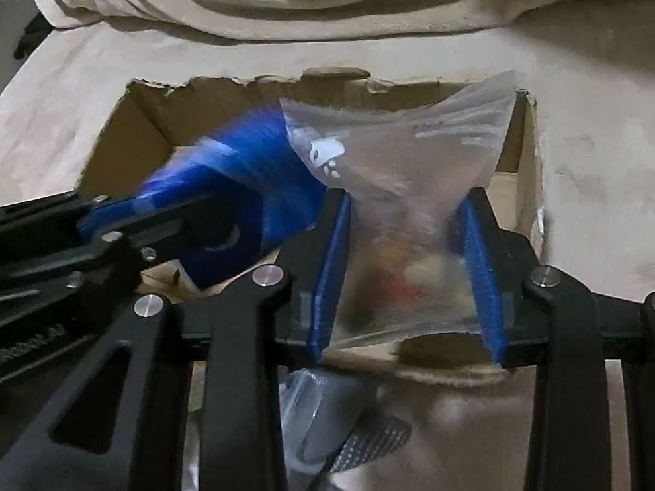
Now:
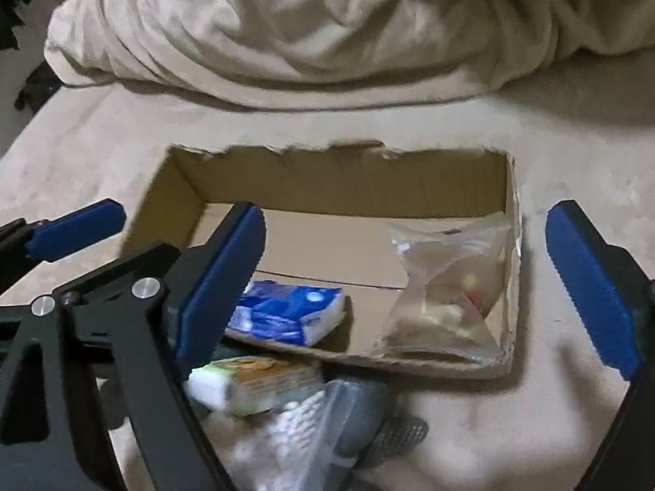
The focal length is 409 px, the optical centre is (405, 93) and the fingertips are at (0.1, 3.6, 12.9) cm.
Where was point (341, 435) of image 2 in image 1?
[306, 436]
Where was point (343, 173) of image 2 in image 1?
[322, 109]
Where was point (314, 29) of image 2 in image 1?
out of view
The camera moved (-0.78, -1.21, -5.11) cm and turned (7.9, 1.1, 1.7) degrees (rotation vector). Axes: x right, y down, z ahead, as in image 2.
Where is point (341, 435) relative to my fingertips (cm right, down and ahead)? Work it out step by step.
Match in image 1: (306, 436)
Lens distortion: large, but it has little effect on this depth
With the camera's turn undone = (306, 436) rotated by (-7.9, -1.1, -1.7) degrees = (295, 551)
Shift in y = 551 − 435 = 116 px
Pixels from centre = 551 − 93 = 458 px
Depth = (focal length × move down − pixels from centre × move ahead) / shift = (409 × (-1.21) − 458 × (-5.11)) / 116 = (-494.89 − (-2340.38)) / 116 = 1845.49 / 116 = 15.9 cm
Right of the camera ≈ -3.4 cm
Down from the camera ≈ 18.3 cm
From the fingertips = (right, down, depth) − fingertips = (-3.4, 18.3, 15.9) − (0.1, 3.6, 12.9) = (-3.5, 14.7, 3.0) cm
Between the fingers? no
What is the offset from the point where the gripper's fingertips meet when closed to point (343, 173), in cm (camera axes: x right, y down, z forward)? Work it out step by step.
Match in image 1: (322, 109)
Lens distortion: small
With the camera's turn undone = (322, 109) rotated by (-7.9, -1.1, -1.7) degrees = (314, 169)
Shift in x = 314 − 343 = -29 px
Pixels from centre = 314 − 405 = -91 px
Depth = (focal length × move right − pixels from centre × move ahead) / shift = (409 × (-0.78) − (-91) × (-5.11)) / (-29) = (-319.02 − 465.01) / (-29) = -784.03 / (-29) = 27.0 cm
Right of the camera ≈ -4.2 cm
Down from the camera ≈ 5.4 cm
From the fingertips = (right, down, depth) − fingertips = (-4.2, 5.4, 27.0) − (0.1, 3.6, 12.9) = (-4.3, 1.8, 14.1) cm
Between the fingers? no
